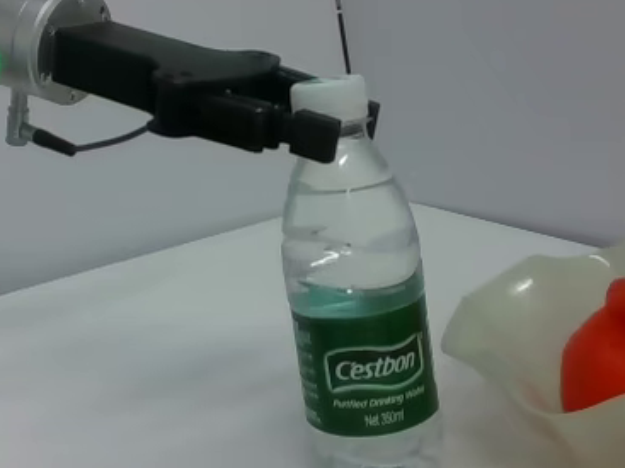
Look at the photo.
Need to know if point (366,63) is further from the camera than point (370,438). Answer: yes
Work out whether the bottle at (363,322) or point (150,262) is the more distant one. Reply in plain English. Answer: My answer is point (150,262).
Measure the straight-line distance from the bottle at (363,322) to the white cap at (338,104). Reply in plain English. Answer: Close to 9.0 centimeters.
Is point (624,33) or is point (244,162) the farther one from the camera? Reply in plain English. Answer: Point (244,162) is the more distant one.
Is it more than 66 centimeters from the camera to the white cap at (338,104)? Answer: no
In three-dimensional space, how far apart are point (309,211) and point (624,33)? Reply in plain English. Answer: Roughly 34.5 centimeters in a straight line.
